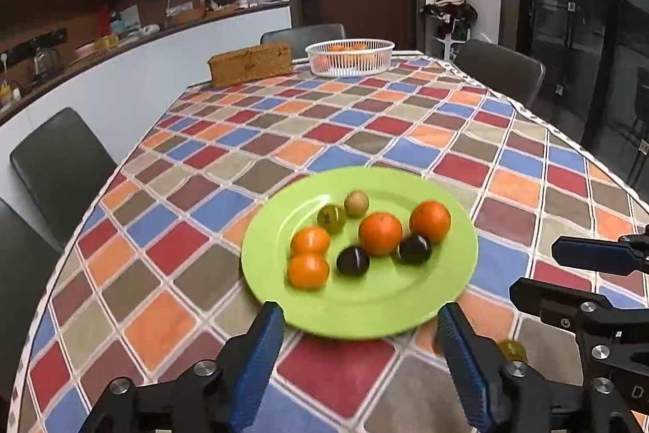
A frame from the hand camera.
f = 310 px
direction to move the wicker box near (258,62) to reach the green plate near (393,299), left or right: right
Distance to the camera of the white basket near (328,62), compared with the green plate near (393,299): farther.
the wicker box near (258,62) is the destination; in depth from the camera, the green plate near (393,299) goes farther
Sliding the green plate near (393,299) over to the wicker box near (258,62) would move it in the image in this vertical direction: up.
